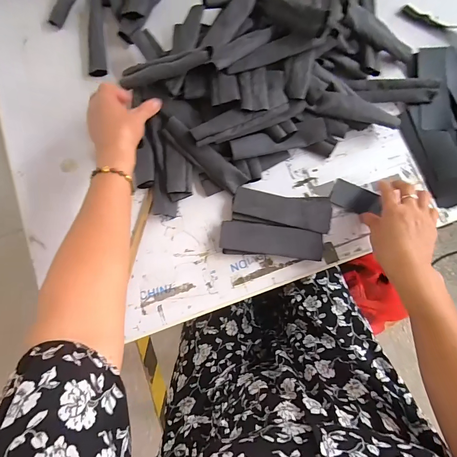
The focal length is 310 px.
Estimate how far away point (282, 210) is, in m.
0.468
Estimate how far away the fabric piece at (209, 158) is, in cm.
47.2
